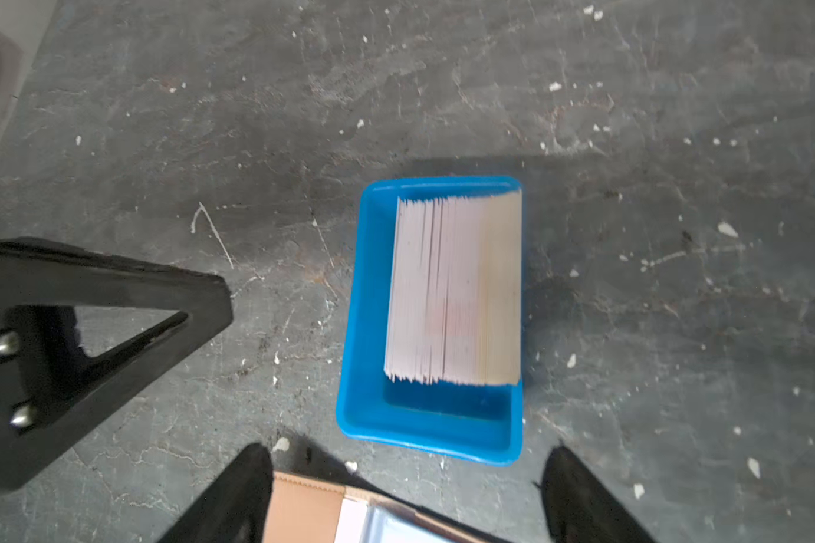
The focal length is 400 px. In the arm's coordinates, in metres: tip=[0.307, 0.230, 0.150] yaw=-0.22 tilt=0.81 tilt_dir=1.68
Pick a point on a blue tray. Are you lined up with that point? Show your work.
Blue tray: pixel (454, 420)
Spot straight below the gripper: (489, 410)
Gap right in the image ≈ -0.019 m
Gap up in the image ≈ -0.004 m
Image right, in the arm's axes = (cos(yaw), sin(yaw)) = (cos(-0.22), sin(-0.22)) = (0.976, -0.218)
Image up, in the arm's axes = (-sin(yaw), cos(yaw)) = (0.218, 0.976)
Move = gap right × image right + gap up × image up = -0.019 × (0.976, -0.218) + (-0.004) × (0.218, 0.976) = (-0.019, 0.000) m
New position = tip + move = (0.307, 0.230) + (-0.019, 0.000) = (0.288, 0.230) m
Distance to move = √((-0.019)² + 0.000²) = 0.019 m
Lined up (within 0.02 m)? 0.019 < 0.02, so yes
